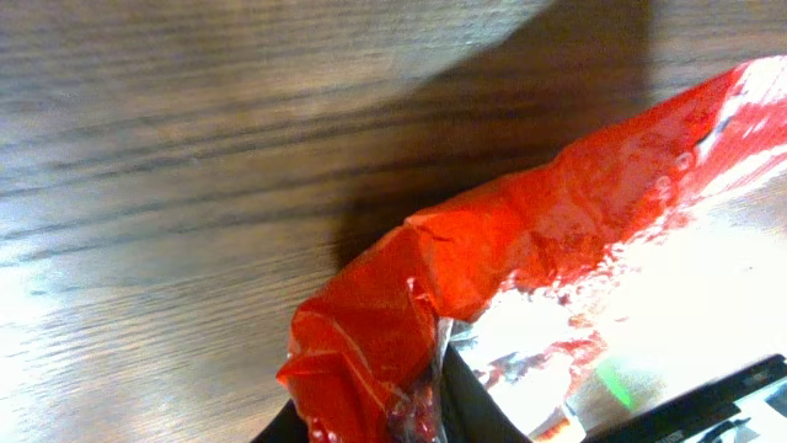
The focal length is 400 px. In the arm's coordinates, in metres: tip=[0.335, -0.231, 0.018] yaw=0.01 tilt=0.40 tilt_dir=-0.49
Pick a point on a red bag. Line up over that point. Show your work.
Red bag: at (531, 233)
Going straight down, the gripper lands at: (360, 287)
Error right in the picture ≈ 0.033 m
Error up in the picture ≈ 0.030 m
Picture right, in the arm's axes = (cos(yaw), sin(yaw)) = (cos(0.01), sin(0.01)) = (1.000, 0.010)
Picture up, in the arm's axes = (-sin(yaw), cos(yaw)) = (-0.010, 1.000)
Move = error right × picture right + error up × picture up = 0.033 × (1.000, 0.010) + 0.030 × (-0.010, 1.000) = (0.033, 0.030) m
Goal = tip + move = (0.335, -0.231) + (0.033, 0.030) = (0.368, -0.201) m
Length of the move = √(0.033² + 0.030²) = 0.045 m
Lined up already (within 0.02 m)? 0.045 ≥ 0.02, so no
